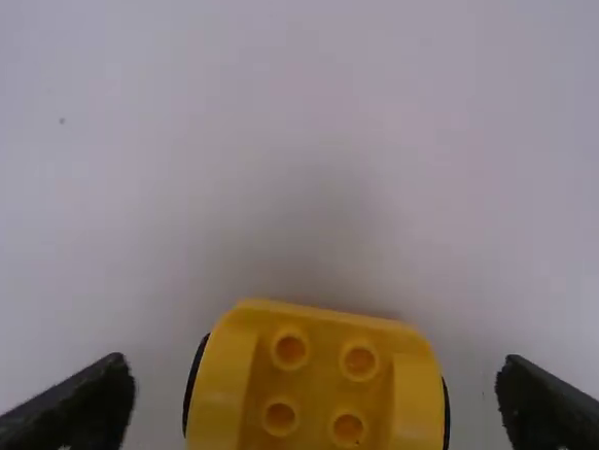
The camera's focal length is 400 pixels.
Checking: how far is the surface at column 255, row 67 from the surface at column 233, row 368? Tell me briefly.
Answer: About 3.2 inches.
Give me the direct distance from the surface at column 447, row 309 to the surface at column 320, row 269. Tell me briefly.
Answer: Straight line: 1.5 inches.
How far back from the lens is the surface at column 485, row 321? Tell me briefly.
Answer: The depth is 4.5 inches.
Looking at this photo, what's the depth of the surface at column 330, row 36? Tell me briefly.
Answer: It's 4.5 inches away.
